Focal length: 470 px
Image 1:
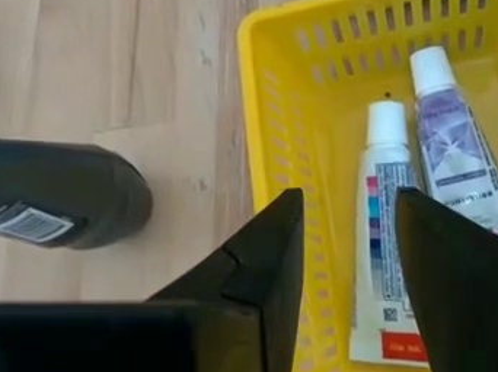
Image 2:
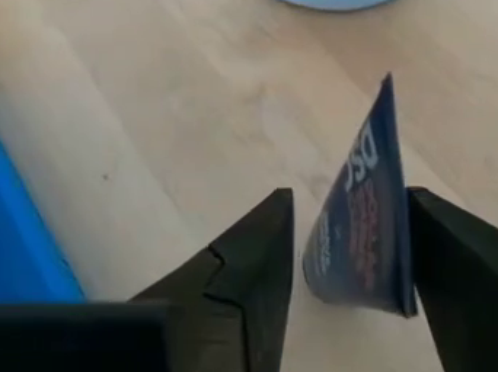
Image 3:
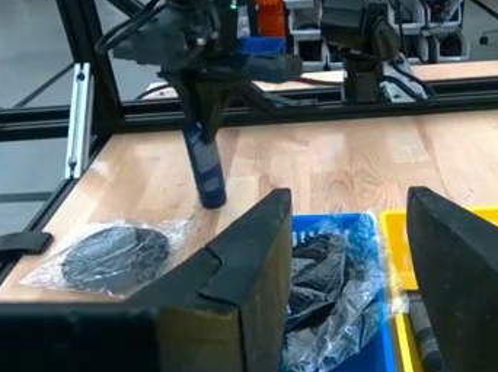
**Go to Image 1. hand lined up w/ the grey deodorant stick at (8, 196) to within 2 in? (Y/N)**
N

